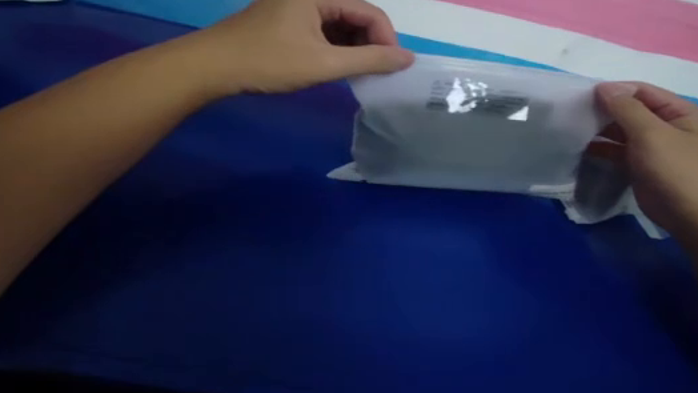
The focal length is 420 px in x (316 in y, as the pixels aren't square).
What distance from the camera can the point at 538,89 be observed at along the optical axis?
25.2 cm

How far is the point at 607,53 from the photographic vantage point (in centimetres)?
39.8

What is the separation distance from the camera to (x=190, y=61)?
20.3cm

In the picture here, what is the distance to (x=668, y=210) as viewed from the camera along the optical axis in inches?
9.14

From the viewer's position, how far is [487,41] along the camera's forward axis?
0.419 metres

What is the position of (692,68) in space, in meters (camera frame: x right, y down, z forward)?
(0.379, -0.183, 0.389)

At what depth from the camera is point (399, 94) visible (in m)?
0.249

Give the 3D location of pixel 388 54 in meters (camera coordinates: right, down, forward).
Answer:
(0.022, -0.107, 0.224)

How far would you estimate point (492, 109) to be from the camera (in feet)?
0.828

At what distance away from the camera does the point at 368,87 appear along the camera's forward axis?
25.3 centimetres

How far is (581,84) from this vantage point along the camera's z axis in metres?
0.252

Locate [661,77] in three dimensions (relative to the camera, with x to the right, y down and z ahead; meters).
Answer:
(0.348, -0.172, 0.400)
